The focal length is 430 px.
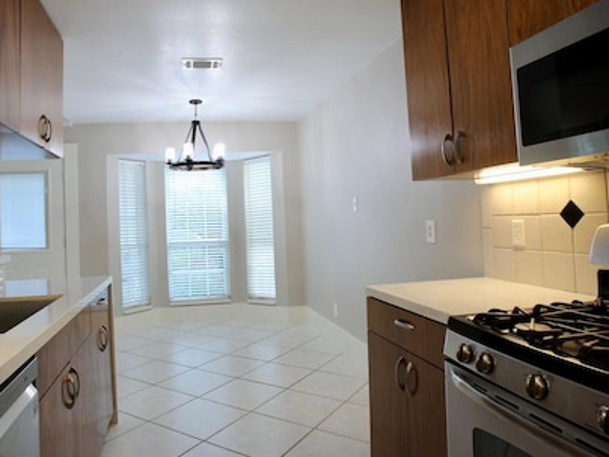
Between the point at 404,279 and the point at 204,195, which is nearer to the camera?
the point at 404,279

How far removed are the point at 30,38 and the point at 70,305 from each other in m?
1.28

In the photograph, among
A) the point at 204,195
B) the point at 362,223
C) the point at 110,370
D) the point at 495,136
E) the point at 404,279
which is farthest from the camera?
the point at 204,195

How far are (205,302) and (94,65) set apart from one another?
3.28 metres

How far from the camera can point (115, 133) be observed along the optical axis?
4577 millimetres

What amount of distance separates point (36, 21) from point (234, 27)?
1.04 meters

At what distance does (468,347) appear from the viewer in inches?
50.8

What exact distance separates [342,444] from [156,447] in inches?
38.3

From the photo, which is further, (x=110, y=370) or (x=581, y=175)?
(x=110, y=370)

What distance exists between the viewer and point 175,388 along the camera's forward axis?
3080 mm

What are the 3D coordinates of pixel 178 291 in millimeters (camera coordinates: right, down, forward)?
(-1591, 782, 5313)

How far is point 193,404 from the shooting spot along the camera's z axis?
9.19ft

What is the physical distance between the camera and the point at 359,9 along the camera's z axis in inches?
92.7

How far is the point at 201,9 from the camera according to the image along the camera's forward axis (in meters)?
2.18

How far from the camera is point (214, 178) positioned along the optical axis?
543 centimetres

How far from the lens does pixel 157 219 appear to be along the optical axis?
5.23 metres

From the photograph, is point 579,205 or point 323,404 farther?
point 323,404

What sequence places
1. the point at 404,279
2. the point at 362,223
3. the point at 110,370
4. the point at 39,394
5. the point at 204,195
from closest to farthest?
the point at 39,394 → the point at 110,370 → the point at 404,279 → the point at 362,223 → the point at 204,195

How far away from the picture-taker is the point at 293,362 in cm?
365

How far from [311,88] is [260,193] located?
1.86m

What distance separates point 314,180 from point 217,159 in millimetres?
1199

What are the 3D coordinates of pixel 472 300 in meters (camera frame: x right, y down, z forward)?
(0.58, 0.25, 1.65)

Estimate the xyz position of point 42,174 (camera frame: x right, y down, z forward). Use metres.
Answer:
(-2.71, -0.56, 4.16)
